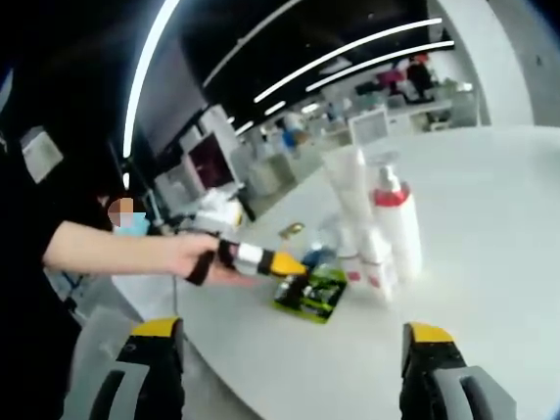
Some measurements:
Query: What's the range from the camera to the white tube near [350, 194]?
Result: 23.8 centimeters.
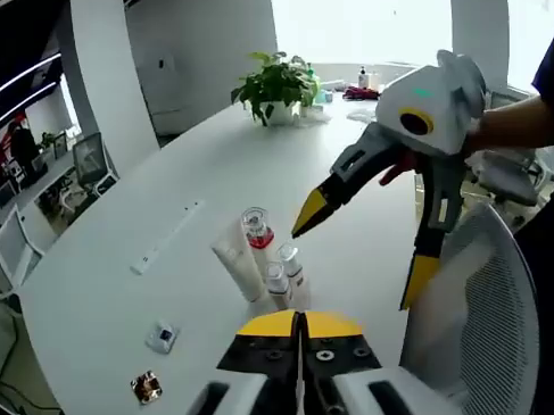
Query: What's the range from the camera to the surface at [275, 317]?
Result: 9.6 centimeters.
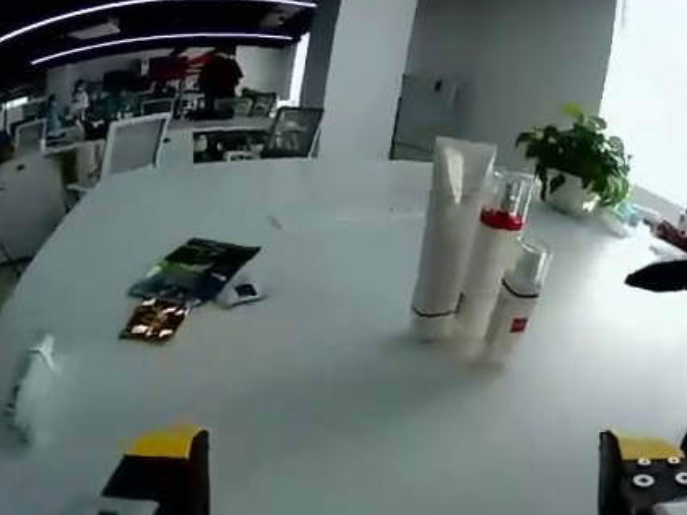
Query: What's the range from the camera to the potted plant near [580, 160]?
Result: 80.7 centimeters.
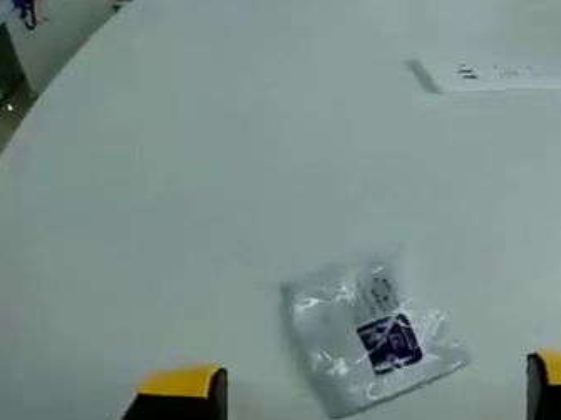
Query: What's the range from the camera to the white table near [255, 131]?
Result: 23.6 centimeters.
